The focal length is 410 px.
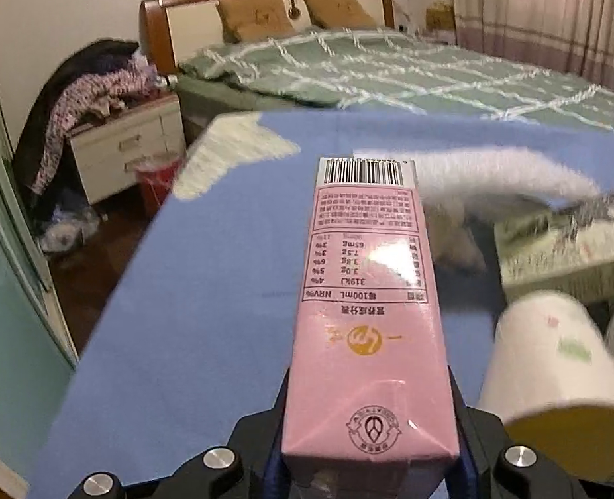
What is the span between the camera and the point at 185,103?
1.94 m

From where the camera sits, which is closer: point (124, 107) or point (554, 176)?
point (554, 176)

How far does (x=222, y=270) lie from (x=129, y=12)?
7.453 feet

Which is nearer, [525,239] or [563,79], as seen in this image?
[525,239]

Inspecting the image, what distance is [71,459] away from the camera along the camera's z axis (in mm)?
172

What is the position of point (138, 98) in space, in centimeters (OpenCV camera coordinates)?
(-85.7, -75.6, 181.6)

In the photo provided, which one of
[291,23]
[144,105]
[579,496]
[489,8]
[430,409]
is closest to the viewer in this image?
[579,496]

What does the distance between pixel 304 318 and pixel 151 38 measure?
2.37 metres

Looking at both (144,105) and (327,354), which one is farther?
(144,105)

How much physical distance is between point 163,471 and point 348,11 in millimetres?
2934

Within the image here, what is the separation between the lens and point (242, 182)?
404mm

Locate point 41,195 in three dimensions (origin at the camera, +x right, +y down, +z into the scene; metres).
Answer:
(-1.308, -0.284, 1.674)

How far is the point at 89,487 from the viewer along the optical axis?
6.1cm

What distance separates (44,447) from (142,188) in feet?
6.05

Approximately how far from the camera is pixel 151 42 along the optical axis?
1952 mm

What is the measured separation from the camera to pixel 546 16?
2409 millimetres

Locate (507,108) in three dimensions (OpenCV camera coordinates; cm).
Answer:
(67.9, -50.9, 124.0)

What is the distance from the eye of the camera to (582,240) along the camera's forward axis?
8.22 inches

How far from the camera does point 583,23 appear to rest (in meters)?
2.20

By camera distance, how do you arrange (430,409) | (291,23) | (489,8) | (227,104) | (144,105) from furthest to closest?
(489,8), (291,23), (144,105), (227,104), (430,409)

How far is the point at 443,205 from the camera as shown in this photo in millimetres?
247

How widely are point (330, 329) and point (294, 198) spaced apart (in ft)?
0.91

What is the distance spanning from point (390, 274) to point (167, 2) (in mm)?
2426
